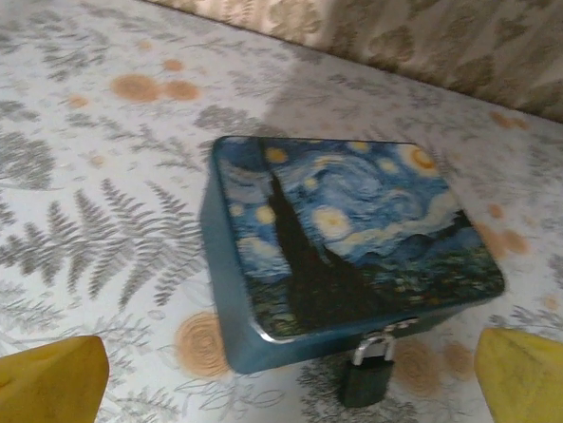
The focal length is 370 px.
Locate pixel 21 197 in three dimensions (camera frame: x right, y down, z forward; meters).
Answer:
(-0.172, -0.009, 0.243)

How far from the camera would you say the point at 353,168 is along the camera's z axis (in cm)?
25.0

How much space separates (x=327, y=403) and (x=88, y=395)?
17.6 centimetres

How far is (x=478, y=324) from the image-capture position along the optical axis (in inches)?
11.93

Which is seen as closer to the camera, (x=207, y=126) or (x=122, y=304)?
(x=122, y=304)

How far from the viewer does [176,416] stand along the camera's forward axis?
0.199 m

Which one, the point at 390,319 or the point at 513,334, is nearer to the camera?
the point at 513,334

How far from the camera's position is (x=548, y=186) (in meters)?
0.475

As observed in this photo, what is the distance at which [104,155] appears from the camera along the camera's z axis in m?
0.284

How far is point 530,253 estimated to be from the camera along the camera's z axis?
38.2 cm

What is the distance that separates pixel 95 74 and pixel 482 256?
348mm

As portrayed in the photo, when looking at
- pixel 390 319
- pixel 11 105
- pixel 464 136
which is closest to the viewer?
pixel 390 319

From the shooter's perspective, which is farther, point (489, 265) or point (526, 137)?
point (526, 137)

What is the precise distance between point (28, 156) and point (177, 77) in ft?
0.518

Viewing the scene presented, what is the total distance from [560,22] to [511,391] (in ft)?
1.964

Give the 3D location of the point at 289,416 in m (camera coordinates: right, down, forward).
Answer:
(0.005, 0.122, 0.217)

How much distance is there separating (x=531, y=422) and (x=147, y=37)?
43.1 cm

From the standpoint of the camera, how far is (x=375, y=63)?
52.1 centimetres

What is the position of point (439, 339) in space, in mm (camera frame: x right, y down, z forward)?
(122, 99, 282)

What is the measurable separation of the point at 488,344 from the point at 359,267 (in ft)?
0.384

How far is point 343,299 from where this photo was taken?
187 mm

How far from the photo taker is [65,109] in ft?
0.975

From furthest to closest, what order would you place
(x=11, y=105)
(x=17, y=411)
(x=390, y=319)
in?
(x=11, y=105)
(x=390, y=319)
(x=17, y=411)
